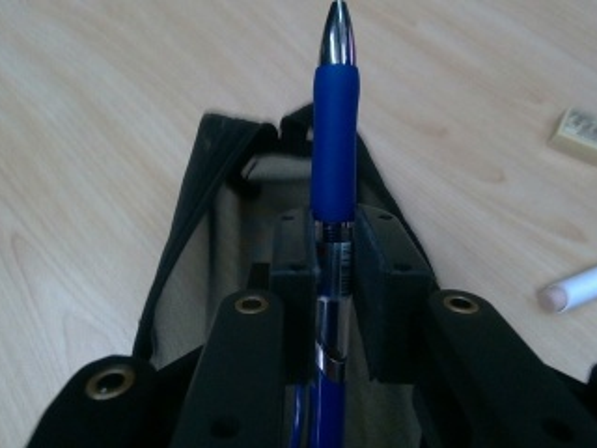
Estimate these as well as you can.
Say which is nearer to the lens: the eraser at (x=586, y=131) or the blue pen at (x=336, y=120). the blue pen
How far is pixel (x=2, y=161) from me, looking through this camera? Answer in cm. 24.0 centimeters
How far is pixel (x=540, y=243) from where the picture was taken? Answer in cm. 21.1 centimeters
Find the depth of pixel (x=573, y=297). Answer in cm. 18.8 centimeters
